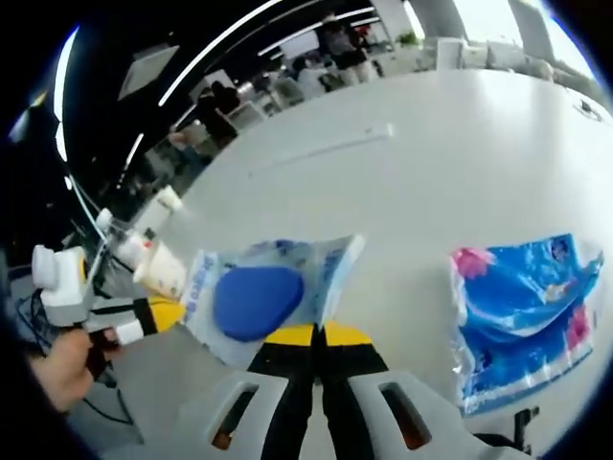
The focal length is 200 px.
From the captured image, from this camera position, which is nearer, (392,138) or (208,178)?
(392,138)

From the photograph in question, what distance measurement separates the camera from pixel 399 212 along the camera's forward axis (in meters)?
0.174

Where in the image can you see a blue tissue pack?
[522,311]

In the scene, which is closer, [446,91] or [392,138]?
[392,138]

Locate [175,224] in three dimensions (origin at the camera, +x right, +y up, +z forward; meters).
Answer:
(-0.402, 0.028, 0.480)

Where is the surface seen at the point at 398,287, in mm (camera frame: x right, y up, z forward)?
(59, -37, 132)

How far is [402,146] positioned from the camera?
0.238 metres

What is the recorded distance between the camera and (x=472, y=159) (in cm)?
16.9

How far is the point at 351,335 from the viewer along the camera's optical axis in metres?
0.091

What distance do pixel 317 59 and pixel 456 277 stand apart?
3.179 m

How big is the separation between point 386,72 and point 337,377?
305.5 cm

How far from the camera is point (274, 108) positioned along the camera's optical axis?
9.332 feet

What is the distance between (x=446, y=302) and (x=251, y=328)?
0.144 m

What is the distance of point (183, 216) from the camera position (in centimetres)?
49.0

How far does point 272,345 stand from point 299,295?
6.1 centimetres

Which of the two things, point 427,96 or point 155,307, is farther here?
point 427,96

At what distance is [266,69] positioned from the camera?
2776 millimetres

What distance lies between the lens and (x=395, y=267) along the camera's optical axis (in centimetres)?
14.3
